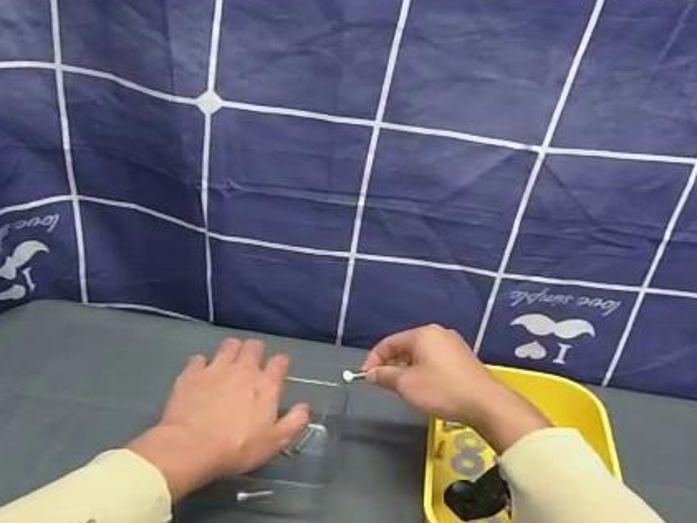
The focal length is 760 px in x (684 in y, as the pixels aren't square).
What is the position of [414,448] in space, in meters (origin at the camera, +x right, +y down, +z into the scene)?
(0.060, 0.189, 0.676)

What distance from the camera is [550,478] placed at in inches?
17.20

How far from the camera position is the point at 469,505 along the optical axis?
50.7 centimetres

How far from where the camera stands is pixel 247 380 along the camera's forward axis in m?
0.578

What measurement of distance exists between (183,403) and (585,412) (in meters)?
0.361

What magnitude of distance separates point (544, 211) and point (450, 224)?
92 millimetres

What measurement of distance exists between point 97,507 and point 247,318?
0.453m

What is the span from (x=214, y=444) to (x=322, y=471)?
0.167m

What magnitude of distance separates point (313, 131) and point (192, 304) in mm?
284

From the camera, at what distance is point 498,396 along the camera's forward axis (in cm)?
53.5

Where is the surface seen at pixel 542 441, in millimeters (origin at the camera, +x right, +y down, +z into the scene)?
(121, 125, 463)

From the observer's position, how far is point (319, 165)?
73.1 centimetres

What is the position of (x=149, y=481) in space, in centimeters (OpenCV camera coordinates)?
(-11.9, 14.7, 45.3)

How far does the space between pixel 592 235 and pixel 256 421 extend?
1.300ft

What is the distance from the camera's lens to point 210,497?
2.092 feet

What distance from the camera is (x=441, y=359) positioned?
1.870ft

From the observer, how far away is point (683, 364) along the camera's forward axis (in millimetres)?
819

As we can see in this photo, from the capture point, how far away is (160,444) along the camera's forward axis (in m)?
0.503
